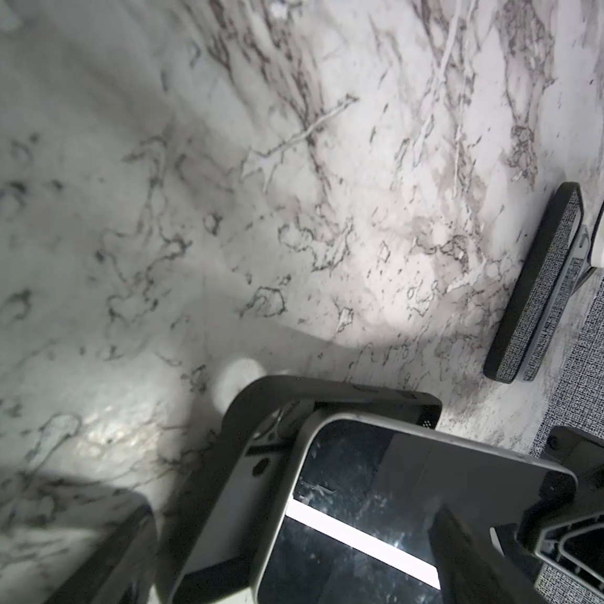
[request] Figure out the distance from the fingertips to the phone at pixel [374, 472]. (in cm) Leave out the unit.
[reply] 3.6
